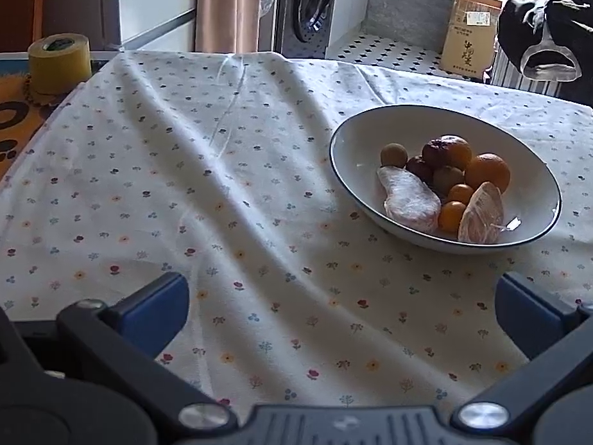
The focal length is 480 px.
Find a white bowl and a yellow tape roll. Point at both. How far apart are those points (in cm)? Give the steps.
White bowl: at (532, 196), depth ~ 40.8 cm
Yellow tape roll: at (58, 60), depth ~ 47.1 cm
Gap in the image plane ~ 52.1 cm
Depth gap = 47.1 - 40.8 = 6.3 cm
Total distance = sqrt(gap in the image plane**2 + depth gap**2) = sqrt(52.1**2 + 6.3**2) = 52.5 cm
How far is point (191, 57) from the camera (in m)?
0.605
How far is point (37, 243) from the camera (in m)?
0.298
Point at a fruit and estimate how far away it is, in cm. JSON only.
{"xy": [486, 167], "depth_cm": 40.3}
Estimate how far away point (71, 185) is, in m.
0.358
